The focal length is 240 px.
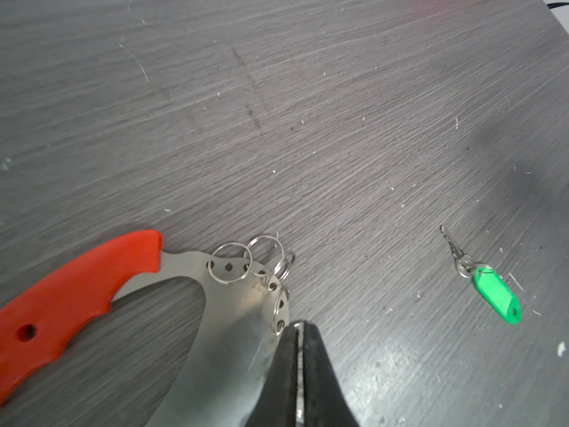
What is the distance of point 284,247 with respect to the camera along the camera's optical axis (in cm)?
14.9

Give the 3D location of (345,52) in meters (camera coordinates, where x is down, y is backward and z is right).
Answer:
(-0.132, -0.202, 0.054)

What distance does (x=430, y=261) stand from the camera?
0.17 m

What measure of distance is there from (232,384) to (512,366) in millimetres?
197

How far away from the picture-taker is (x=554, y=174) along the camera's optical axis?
231 millimetres

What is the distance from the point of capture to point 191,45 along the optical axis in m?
0.17

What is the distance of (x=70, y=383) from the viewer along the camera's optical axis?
4.47 inches

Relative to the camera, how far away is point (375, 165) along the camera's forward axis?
0.18 metres

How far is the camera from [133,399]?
4.59 inches

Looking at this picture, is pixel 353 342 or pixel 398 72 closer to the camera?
pixel 353 342

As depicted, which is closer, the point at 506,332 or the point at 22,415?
the point at 22,415

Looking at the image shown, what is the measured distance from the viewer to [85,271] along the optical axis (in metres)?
0.12

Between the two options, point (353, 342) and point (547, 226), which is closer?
point (353, 342)

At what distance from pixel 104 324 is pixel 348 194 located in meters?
0.15

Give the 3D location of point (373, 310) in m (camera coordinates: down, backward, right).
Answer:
(0.058, -0.152, 0.058)

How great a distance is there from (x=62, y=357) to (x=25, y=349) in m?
0.01

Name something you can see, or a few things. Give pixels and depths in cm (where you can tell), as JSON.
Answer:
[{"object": "keyring", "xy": [495, 293]}, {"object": "red grip", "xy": [59, 307], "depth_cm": 11.3}]
